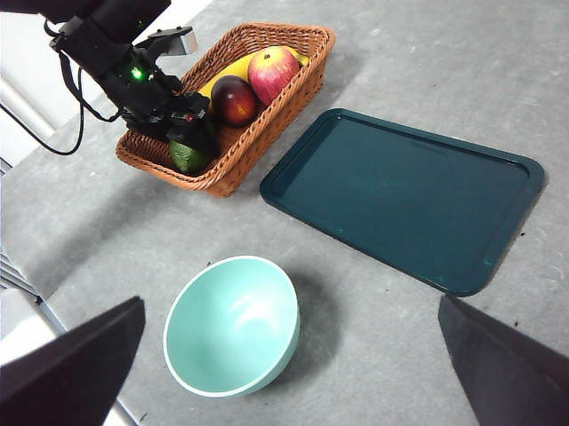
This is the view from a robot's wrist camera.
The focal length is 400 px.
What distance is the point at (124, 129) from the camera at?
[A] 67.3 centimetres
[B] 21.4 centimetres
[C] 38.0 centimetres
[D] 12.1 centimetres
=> A
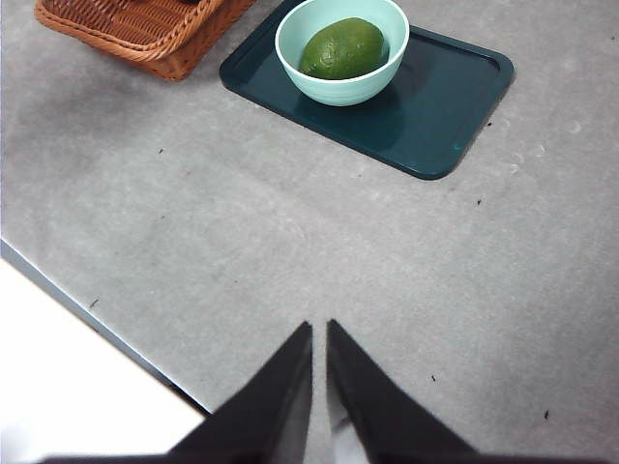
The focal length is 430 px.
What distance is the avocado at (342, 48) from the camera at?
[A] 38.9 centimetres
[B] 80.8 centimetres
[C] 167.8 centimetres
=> A
